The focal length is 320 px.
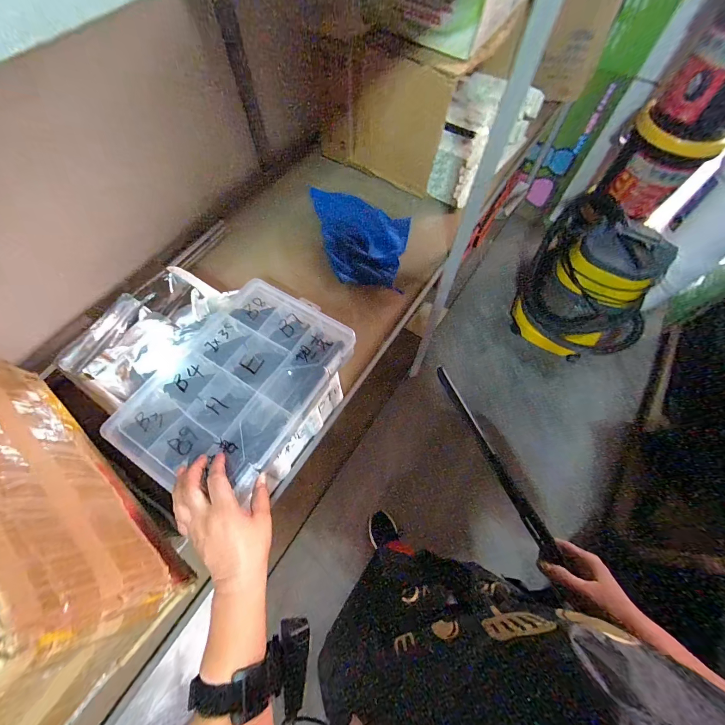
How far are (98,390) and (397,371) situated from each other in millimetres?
928

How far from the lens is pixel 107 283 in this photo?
0.784 meters

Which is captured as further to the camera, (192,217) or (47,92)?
(192,217)

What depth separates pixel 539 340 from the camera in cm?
142.6

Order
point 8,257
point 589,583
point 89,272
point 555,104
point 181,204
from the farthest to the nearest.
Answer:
point 555,104, point 181,204, point 89,272, point 8,257, point 589,583

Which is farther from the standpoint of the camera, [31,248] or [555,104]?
[555,104]

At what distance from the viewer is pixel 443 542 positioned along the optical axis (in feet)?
3.671

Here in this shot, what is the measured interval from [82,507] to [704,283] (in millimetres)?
2096

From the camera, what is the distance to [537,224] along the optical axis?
5.449 ft

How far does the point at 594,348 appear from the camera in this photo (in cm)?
131.4

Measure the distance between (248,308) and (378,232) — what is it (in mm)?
434

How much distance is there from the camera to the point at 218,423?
41.6 cm

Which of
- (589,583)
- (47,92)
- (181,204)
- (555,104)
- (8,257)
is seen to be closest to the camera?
(589,583)

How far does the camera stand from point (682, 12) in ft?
3.501

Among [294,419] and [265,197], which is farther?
[265,197]

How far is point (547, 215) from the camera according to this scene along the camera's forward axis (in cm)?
173.0

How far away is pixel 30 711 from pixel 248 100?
3.376 feet

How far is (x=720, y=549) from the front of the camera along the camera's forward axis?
2.100 feet

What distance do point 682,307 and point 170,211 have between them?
2.181m

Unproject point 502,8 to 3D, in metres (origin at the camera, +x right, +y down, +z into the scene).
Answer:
(0.295, -0.745, 0.671)

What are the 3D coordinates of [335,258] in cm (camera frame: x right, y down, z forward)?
(-6.6, -25.7, 79.2)

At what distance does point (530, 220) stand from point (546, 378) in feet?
2.722

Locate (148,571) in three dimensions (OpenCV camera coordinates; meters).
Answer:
(-0.194, 0.189, 0.290)
